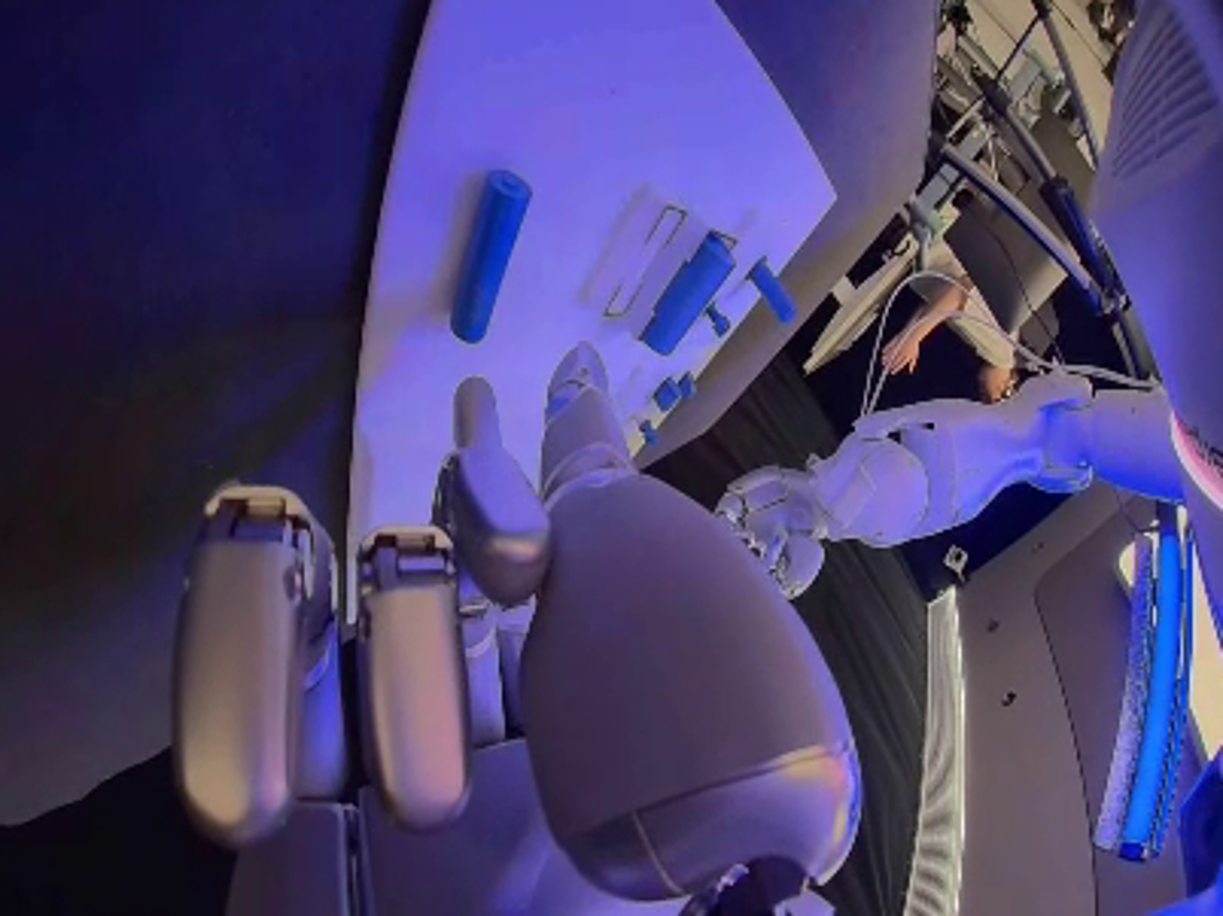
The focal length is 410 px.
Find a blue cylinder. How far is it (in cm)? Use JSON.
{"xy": [503, 193], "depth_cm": 10.4}
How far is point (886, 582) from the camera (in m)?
1.92
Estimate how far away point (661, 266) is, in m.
0.18
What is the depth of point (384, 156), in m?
0.09
